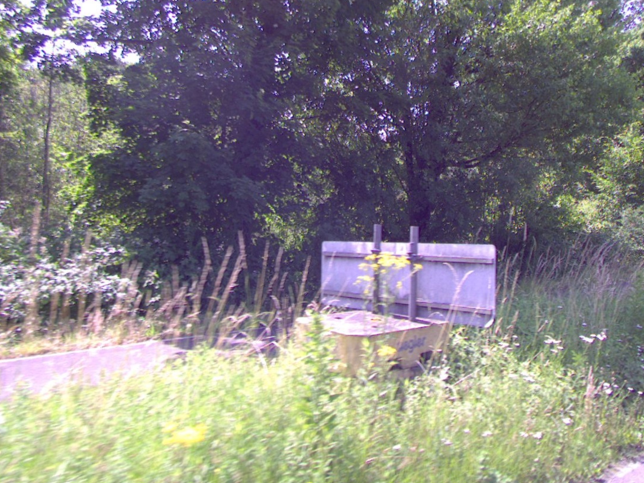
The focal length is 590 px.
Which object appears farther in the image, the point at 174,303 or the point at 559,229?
the point at 559,229

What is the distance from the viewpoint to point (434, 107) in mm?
14632

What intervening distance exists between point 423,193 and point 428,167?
29.8 inches

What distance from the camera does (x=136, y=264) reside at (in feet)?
32.8

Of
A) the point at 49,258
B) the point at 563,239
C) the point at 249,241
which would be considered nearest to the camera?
the point at 49,258

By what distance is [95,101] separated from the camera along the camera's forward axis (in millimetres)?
13064

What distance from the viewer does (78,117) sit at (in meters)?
12.8

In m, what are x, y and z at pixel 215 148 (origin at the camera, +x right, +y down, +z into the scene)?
(-2.20, -1.87, 12.15)

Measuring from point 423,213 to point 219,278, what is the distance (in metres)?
8.87

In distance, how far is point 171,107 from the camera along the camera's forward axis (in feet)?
36.9

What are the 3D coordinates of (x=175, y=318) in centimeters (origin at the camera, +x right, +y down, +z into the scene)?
(-232, 117, 942)

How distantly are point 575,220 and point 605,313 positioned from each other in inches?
688

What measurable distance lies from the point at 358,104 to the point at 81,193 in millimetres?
6043

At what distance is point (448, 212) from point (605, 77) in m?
5.01

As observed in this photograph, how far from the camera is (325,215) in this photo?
13706 mm

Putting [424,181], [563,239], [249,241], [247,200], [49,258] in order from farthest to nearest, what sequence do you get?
1. [563,239]
2. [424,181]
3. [249,241]
4. [247,200]
5. [49,258]

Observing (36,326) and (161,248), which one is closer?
(36,326)

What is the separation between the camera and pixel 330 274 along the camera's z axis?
5822 millimetres

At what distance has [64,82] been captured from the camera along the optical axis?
37.3 feet

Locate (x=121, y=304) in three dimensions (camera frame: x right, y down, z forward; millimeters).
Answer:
(-3171, 952, 9364)

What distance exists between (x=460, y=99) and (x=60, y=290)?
9748 millimetres

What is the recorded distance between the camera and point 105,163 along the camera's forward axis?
11030 millimetres

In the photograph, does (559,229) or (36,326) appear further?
(559,229)
